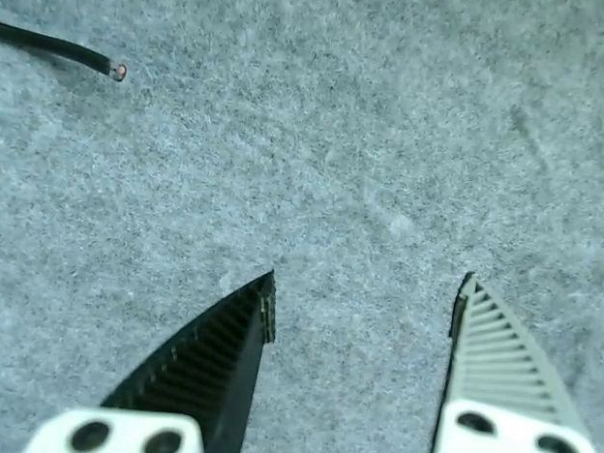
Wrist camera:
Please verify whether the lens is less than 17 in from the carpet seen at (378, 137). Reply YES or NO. YES
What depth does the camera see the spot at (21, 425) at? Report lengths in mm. Maybe 201 mm.
